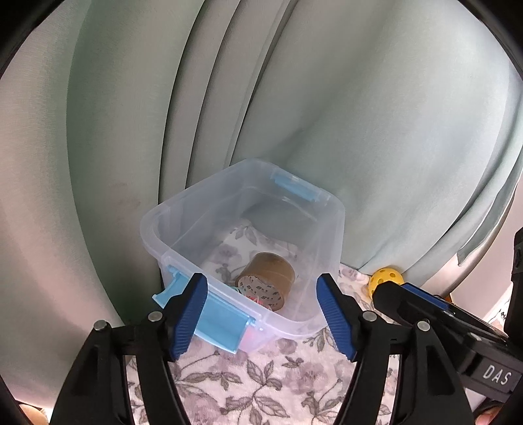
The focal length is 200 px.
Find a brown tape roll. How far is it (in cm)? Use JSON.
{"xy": [266, 280], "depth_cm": 28.6}
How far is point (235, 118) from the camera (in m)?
0.286
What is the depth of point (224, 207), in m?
0.364
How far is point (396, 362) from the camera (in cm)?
27.4
